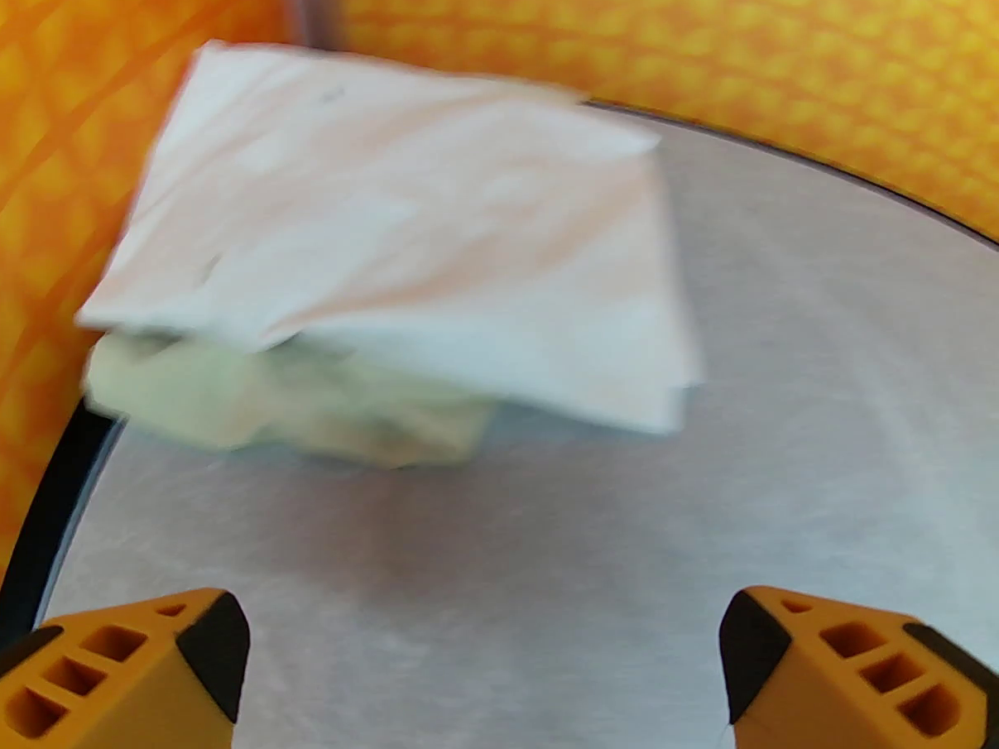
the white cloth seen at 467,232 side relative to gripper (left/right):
right
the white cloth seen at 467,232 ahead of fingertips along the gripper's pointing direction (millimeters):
213
